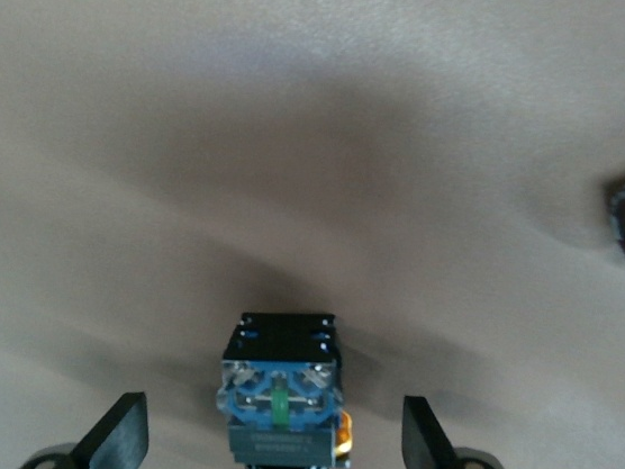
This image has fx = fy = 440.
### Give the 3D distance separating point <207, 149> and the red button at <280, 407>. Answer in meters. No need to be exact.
0.08 meters.

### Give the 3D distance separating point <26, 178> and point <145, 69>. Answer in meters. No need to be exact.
0.05 meters.

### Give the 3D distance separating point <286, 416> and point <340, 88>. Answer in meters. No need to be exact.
0.10 meters.

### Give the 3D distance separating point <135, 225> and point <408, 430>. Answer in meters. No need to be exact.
0.11 meters.

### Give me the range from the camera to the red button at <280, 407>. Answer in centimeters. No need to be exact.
13 centimeters.

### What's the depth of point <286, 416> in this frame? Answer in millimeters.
128 millimeters.

